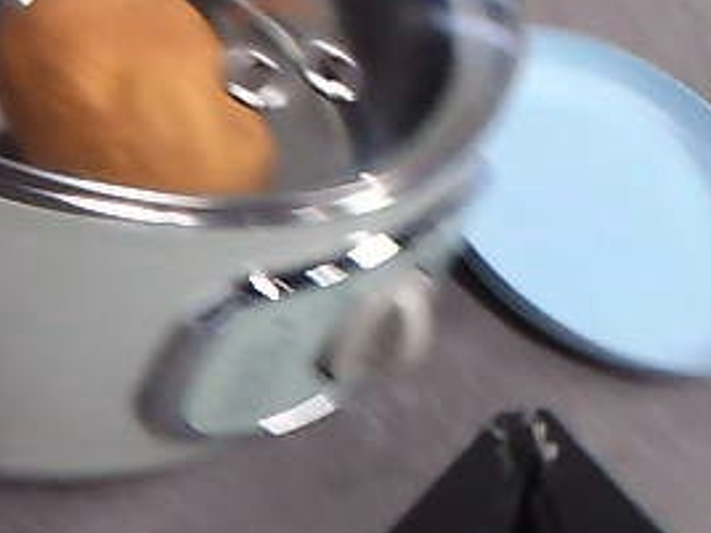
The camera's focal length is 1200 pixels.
[request] So how far is the surface at (707, 361) from the potato at (128, 80) (inches)?
[reply] 10.9 inches
[request] So how far is the surface at (126, 505) from the surface at (187, 229) (inches)?
[reply] 5.2 inches
[request] So how far is the surface at (38, 59) from the surface at (608, 449) (inches)?
[reply] 9.8 inches
[request] So how far is the surface at (324, 197) from the surface at (661, 417) (inches)?
[reply] 9.3 inches
[request] I'd like the distance from the camera to the surface at (661, 417). In inches, please.
[reply] 18.9 inches
[request] distance camera the potato at (128, 80)
In inches, please.
[reply] 13.5 inches
[request] What's the range from the camera to the surface at (608, 449) (inches)?
[reply] 18.0 inches
[request] How far does the surface at (187, 229) lie from the point of view of this shot (inches)?
[reply] 11.0 inches
